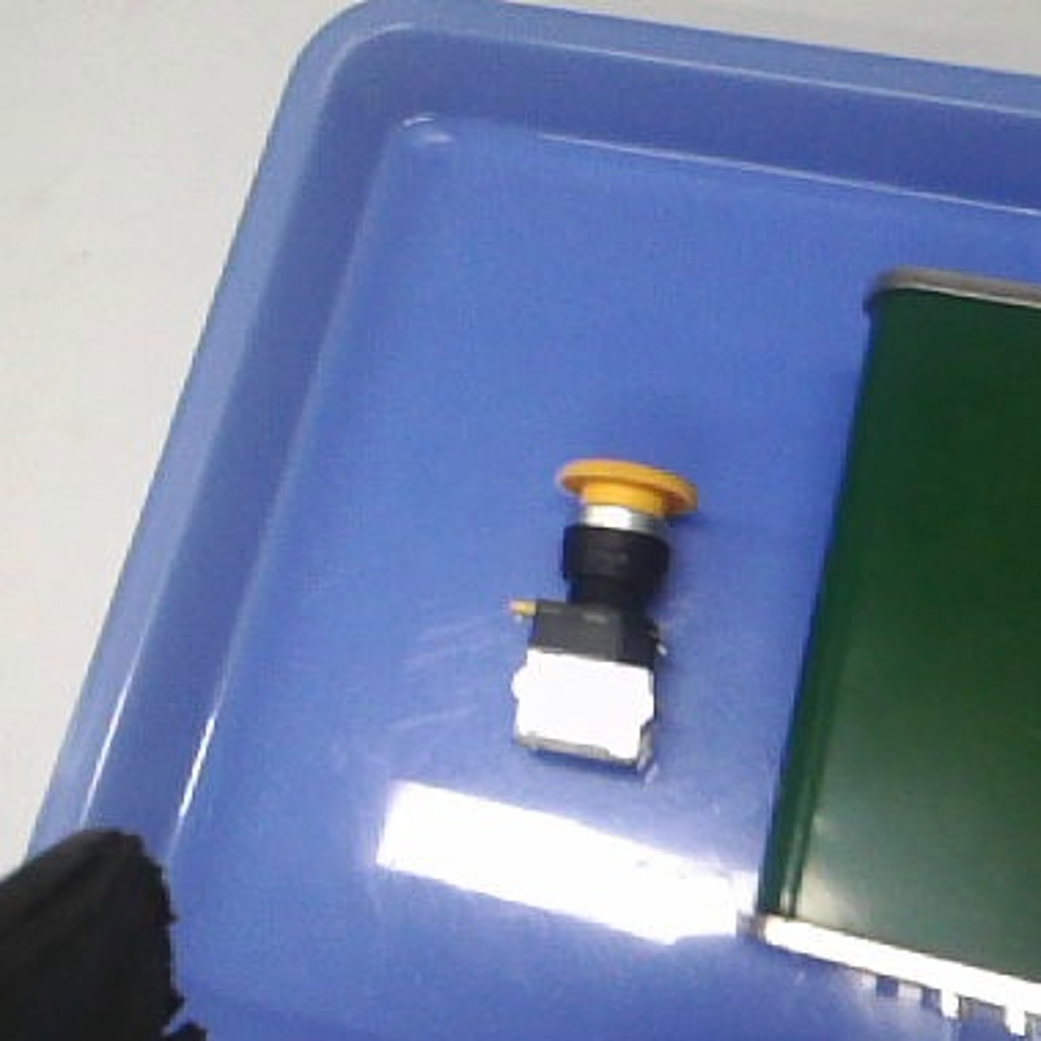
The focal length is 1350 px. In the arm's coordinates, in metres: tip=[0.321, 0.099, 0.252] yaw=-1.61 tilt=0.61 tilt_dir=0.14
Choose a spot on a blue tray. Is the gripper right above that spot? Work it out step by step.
Blue tray: pixel (539, 240)
Going straight down, the gripper lands at: (688, 961)
Offset right in the image ≈ -0.048 m
Offset up in the image ≈ 0.207 m
Image right, in the arm's axes = (cos(yaw), sin(yaw)) = (cos(-1.61), sin(-1.61)) = (-0.039, -0.999)
Image up, in the arm's axes = (-sin(yaw), cos(yaw)) = (0.999, -0.039)
Move = offset right × image right + offset up × image up = -0.048 × (-0.039, -0.999) + 0.207 × (0.999, -0.039) = (0.209, 0.040) m
Target = tip + move = (0.321, 0.099) + (0.209, 0.040) = (0.530, 0.139) m
Length of the move = √(0.209² + 0.040²) = 0.213 m
Lined up (within 0.02 m)? 0.213 ≥ 0.02, so no
